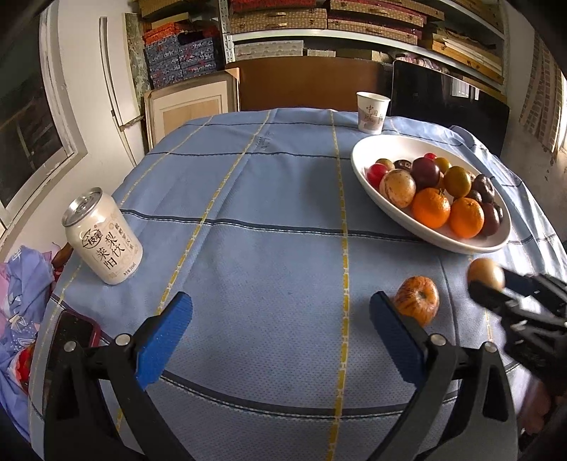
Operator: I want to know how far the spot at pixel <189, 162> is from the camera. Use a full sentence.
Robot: The camera's distance to the spot at pixel <189, 162> comes out to 34.4 centimetres.
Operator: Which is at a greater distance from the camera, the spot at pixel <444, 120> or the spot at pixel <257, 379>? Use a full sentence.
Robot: Of the spot at pixel <444, 120> and the spot at pixel <257, 379>, the one sitting further away is the spot at pixel <444, 120>.
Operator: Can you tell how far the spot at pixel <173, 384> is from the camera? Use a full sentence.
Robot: The spot at pixel <173, 384> appears at a camera distance of 12.3 centimetres.
